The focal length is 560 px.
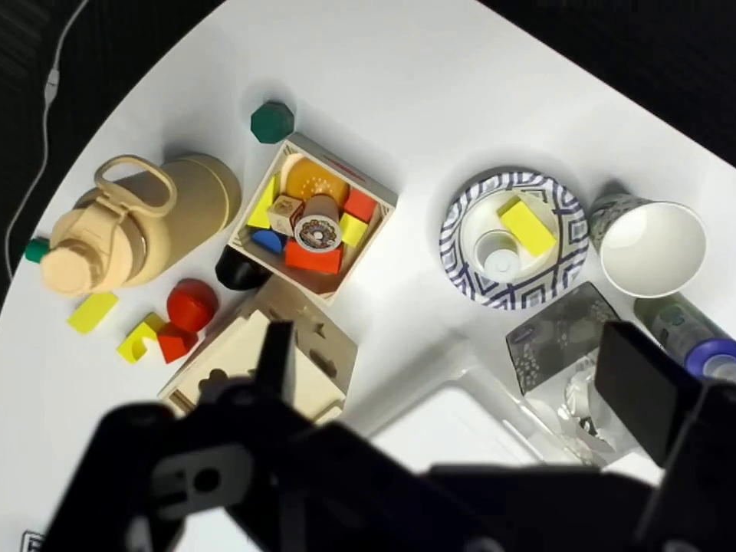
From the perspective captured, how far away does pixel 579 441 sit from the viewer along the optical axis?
22.77 inches

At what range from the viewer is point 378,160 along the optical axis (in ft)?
2.00

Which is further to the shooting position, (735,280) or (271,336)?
(735,280)

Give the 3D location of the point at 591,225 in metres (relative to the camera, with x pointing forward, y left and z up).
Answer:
(0.581, -0.225, 0.051)

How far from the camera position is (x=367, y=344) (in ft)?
2.24

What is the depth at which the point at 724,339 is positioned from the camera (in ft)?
1.70

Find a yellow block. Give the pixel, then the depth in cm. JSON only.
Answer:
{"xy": [527, 227], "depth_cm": 59.0}

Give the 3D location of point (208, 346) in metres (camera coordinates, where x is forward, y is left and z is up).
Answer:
(0.519, 0.149, -0.066)

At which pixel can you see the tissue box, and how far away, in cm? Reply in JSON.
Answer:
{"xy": [557, 336], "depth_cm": 60.4}

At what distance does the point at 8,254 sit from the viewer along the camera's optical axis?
1488 mm

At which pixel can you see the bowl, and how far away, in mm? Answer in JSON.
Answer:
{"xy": [456, 238], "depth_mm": 616}

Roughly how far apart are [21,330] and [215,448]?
738 mm

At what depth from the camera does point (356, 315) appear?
0.67m

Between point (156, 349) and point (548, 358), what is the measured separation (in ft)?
1.53

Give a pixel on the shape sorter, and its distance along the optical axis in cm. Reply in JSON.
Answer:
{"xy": [238, 353], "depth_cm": 53.3}

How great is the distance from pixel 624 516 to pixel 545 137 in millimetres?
552

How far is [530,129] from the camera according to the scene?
589 millimetres

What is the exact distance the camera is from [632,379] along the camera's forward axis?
144mm

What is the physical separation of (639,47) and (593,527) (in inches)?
53.47

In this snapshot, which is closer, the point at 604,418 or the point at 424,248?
the point at 604,418

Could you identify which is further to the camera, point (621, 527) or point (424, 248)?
point (424, 248)
